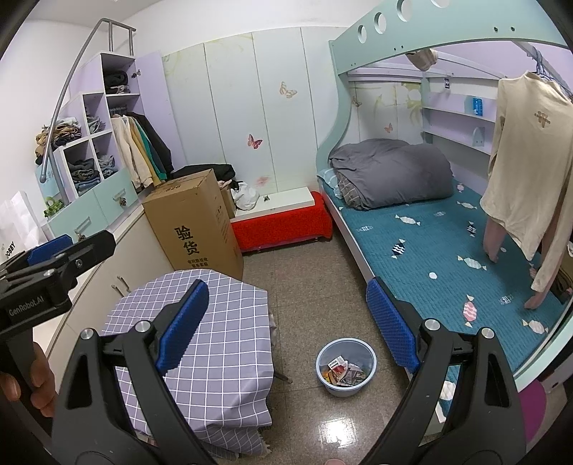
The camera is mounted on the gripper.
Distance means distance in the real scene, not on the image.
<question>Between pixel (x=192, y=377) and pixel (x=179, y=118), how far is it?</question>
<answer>185 centimetres.</answer>
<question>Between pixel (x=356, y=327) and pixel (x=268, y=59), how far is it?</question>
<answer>200 centimetres.</answer>
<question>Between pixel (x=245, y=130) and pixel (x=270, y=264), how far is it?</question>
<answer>112 centimetres.</answer>
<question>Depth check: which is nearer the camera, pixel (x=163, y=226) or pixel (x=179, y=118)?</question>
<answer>Pixel (x=163, y=226).</answer>
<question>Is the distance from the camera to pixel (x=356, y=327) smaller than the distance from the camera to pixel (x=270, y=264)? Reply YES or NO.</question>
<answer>YES.</answer>
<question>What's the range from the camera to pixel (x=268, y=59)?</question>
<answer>142 centimetres.</answer>
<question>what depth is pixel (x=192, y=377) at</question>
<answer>37 centimetres.</answer>
